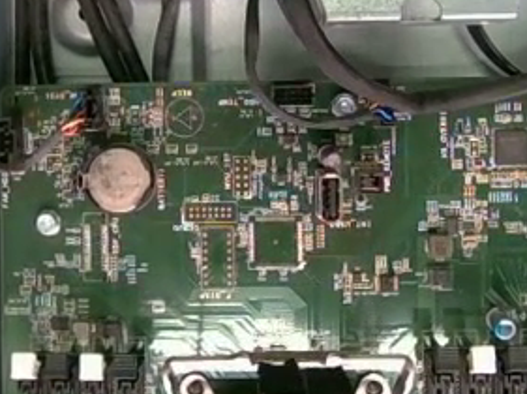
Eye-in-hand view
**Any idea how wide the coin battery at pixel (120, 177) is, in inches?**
About 0.9 in

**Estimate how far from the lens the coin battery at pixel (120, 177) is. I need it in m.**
About 0.229 m

